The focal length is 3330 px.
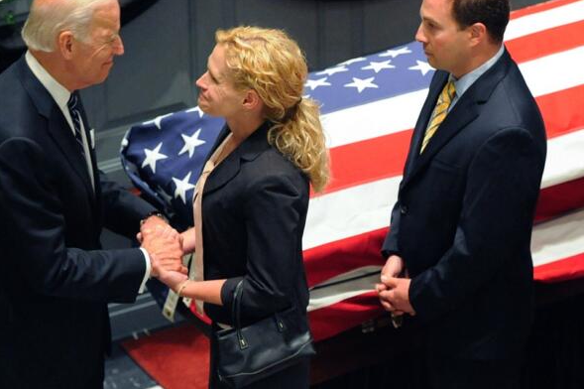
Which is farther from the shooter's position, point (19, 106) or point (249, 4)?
point (249, 4)

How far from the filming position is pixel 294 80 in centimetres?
697

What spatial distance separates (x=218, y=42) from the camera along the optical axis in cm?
705

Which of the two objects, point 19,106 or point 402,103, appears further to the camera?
point 402,103

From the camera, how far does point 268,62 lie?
686 centimetres

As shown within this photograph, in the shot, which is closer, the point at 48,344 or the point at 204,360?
the point at 48,344

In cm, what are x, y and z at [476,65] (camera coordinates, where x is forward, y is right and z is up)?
(739, 41, 29)

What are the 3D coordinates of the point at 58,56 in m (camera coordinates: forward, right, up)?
(6.84, -0.48, 0.28)

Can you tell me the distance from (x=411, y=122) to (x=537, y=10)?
4.32 feet

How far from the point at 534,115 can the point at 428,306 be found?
52 cm

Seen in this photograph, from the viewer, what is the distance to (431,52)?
24.2 feet

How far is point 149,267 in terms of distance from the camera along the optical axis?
23.6 ft

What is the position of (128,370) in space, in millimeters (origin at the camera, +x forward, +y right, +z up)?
(10746, -528, -568)

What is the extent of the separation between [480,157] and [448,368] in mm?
729

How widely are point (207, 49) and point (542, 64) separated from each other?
2.04 meters

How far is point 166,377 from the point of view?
418 inches

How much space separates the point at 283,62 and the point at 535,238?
81.9 inches

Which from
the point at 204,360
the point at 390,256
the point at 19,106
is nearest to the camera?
the point at 19,106

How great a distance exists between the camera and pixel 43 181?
6819mm

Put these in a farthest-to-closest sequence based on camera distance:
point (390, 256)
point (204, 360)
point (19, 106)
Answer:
1. point (204, 360)
2. point (390, 256)
3. point (19, 106)

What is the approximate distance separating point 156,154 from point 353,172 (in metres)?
0.63

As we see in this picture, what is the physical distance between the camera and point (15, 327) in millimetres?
7067

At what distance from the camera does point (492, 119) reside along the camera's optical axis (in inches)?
286
